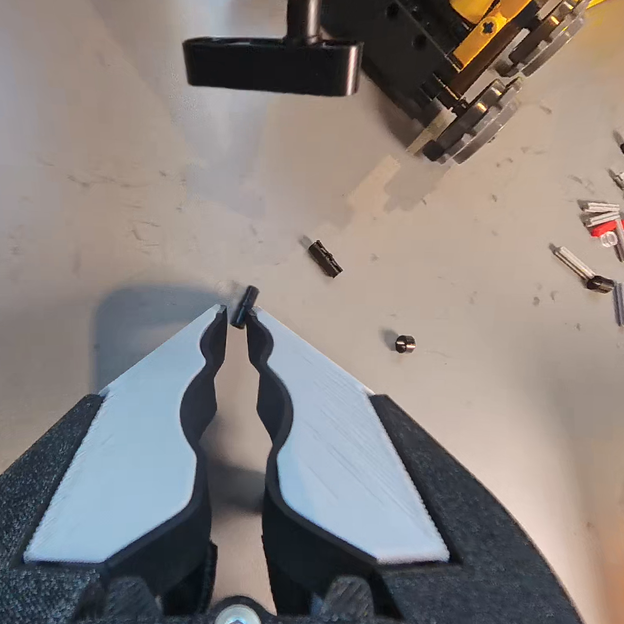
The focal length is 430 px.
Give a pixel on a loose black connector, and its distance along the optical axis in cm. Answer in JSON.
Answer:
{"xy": [325, 257], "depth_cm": 17.5}

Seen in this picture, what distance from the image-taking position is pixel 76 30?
0.16 meters

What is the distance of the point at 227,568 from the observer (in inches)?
5.06

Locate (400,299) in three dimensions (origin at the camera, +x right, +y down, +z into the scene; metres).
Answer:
(0.034, -0.003, 0.191)

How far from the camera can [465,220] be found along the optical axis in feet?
0.73

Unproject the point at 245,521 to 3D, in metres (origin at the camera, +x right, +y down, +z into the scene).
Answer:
(-0.024, 0.071, 0.135)

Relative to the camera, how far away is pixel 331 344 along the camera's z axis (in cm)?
17.0

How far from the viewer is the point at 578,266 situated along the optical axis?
0.795 ft

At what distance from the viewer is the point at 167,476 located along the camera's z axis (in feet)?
0.23

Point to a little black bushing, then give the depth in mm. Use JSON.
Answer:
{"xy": [404, 342], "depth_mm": 178}

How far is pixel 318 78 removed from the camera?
0.09 meters

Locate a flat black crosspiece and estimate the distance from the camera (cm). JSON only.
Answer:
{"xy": [273, 69], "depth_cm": 8.9}

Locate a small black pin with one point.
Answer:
(243, 306)

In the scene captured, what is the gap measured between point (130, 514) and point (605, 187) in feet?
0.99

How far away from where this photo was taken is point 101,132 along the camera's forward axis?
152 mm
